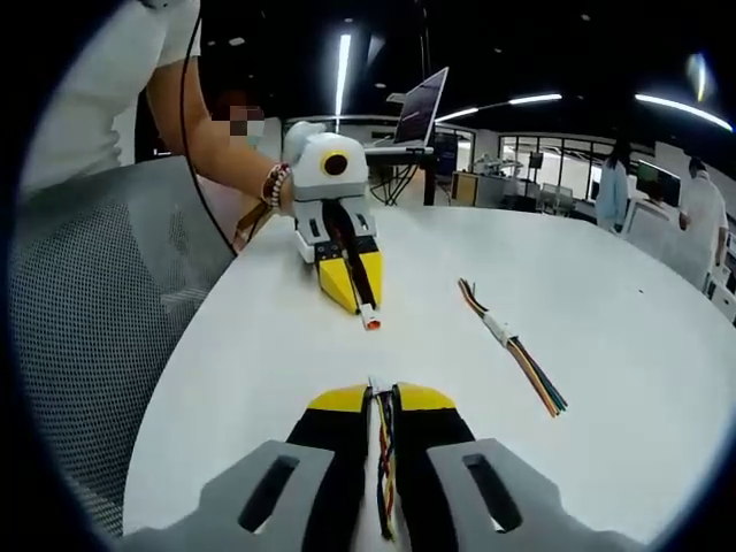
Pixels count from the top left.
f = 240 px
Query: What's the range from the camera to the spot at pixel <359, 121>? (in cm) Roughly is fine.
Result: 540 cm
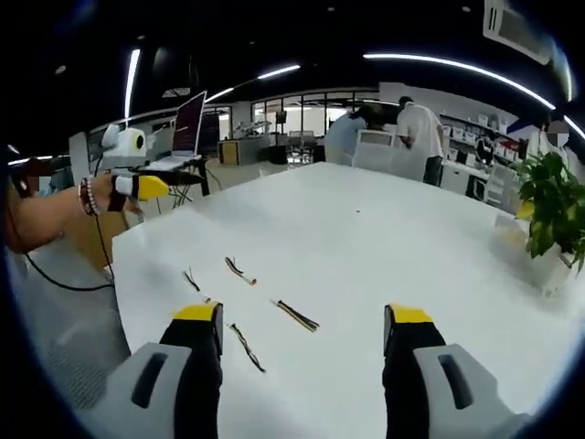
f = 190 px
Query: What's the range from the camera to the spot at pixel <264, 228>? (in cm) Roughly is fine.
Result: 45 cm
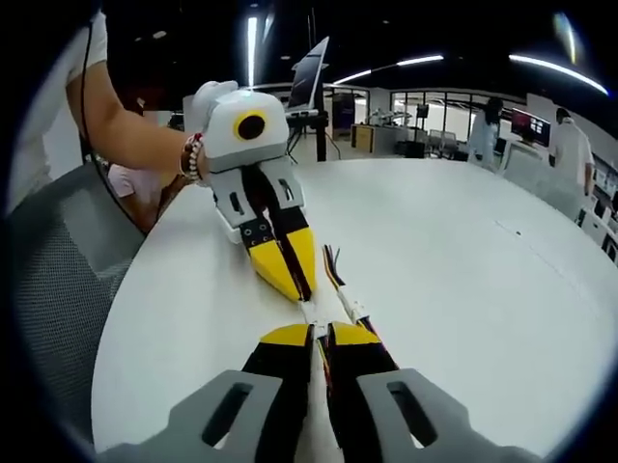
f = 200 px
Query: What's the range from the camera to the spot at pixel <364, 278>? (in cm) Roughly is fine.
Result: 18 cm
